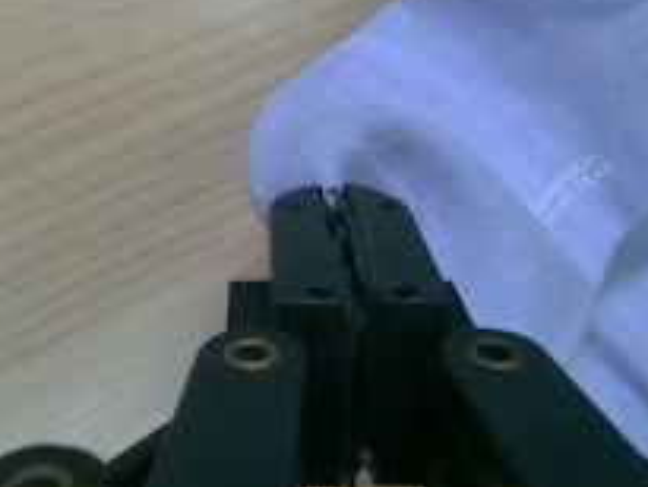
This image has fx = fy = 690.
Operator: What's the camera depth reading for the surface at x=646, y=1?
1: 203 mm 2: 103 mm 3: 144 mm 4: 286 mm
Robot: 3: 144 mm
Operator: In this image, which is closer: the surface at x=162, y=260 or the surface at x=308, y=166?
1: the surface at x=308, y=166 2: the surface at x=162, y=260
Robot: 1: the surface at x=308, y=166
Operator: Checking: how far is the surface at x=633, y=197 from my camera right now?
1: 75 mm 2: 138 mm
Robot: 2: 138 mm
